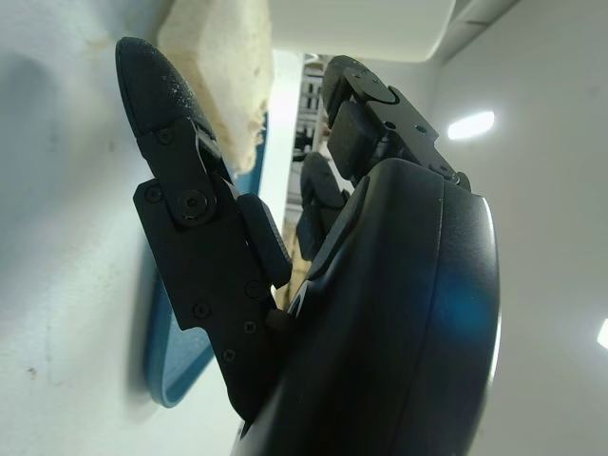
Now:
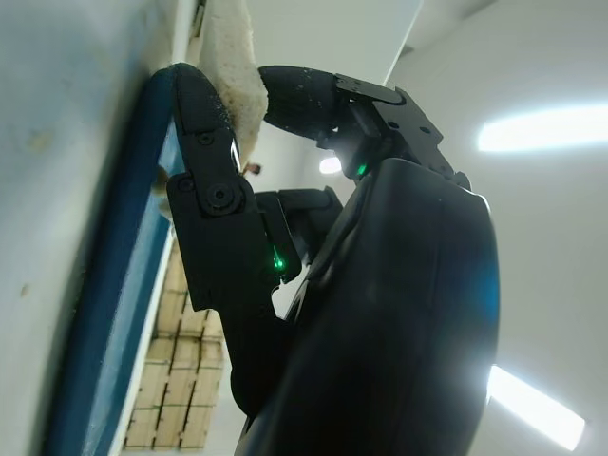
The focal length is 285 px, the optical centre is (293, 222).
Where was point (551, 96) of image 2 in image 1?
out of view
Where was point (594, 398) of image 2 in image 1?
out of view
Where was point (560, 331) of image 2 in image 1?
out of view
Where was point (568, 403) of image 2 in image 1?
out of view
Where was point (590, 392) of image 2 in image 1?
out of view
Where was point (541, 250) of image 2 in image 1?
out of view
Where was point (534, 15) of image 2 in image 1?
out of view
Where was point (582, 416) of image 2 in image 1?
out of view
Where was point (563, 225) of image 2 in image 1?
out of view
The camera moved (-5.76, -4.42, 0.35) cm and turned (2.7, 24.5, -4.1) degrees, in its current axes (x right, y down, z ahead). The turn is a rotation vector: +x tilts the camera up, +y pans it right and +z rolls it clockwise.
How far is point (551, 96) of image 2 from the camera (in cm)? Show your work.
In image 1: out of view, so can't triangulate
Depth ≈ 193.3 cm
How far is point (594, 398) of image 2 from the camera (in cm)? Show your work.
In image 1: out of view, so can't triangulate
Depth ≈ 152.9 cm
